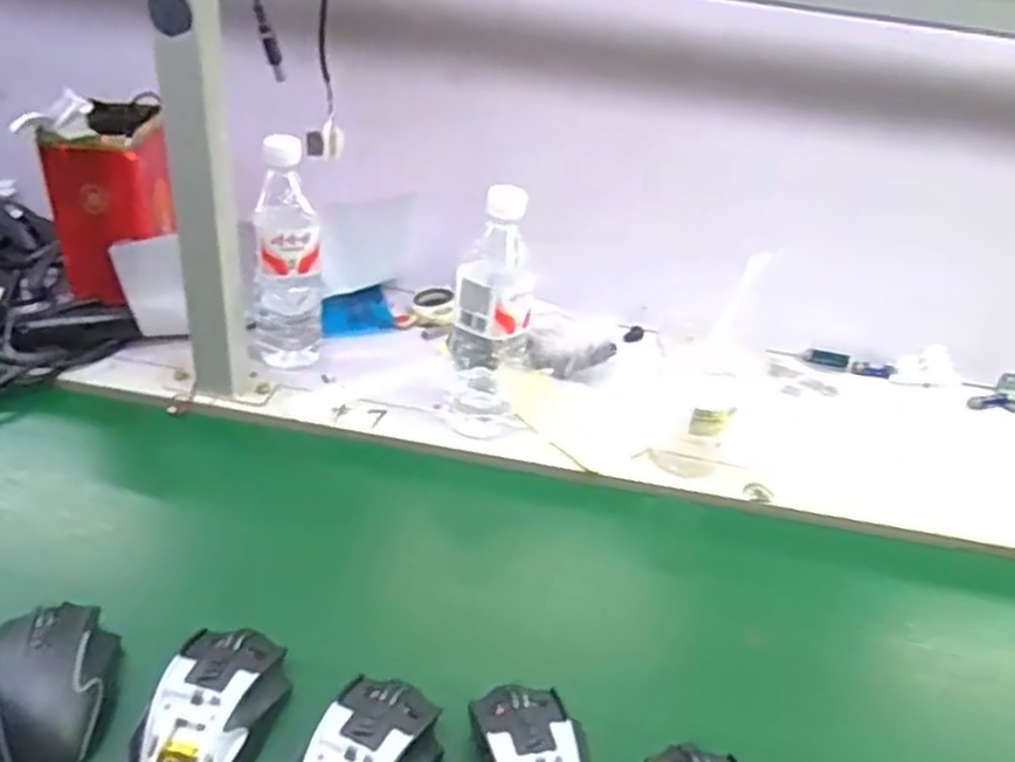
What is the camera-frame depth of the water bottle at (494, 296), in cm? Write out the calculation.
Opposite edges: (509, 184), (476, 439)
Physical span across the line of sight ≈ 23.4 cm
Span in the image = √((509 - 476)² + (439 - 184)²) = 257 px
Focal length ≈ 830 px
Distance from the camera = focal length × physical span / span in the image = 830 × 23.4 / 257 = 75.6 cm
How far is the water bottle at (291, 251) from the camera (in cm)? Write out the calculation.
Opposite edges: (286, 133), (290, 368)
Physical span across the line of sight ≈ 22.9 cm
Span in the image = √((290 - 286)² + (368 - 133)²) = 235 px
Distance from the camera = focal length × physical span / span in the image = 830 × 22.9 / 235 = 80.9 cm
